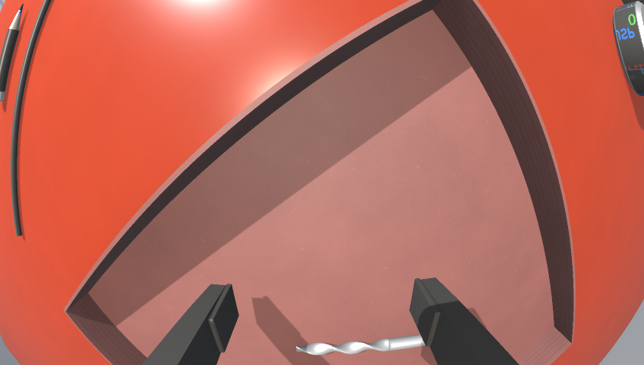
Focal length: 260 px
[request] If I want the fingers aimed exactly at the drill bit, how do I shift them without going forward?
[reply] Right 21 millimeters, down 40 millimeters
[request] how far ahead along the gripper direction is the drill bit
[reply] Around 10 millimeters
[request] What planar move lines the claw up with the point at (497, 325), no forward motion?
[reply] Right 114 millimeters, down 50 millimeters
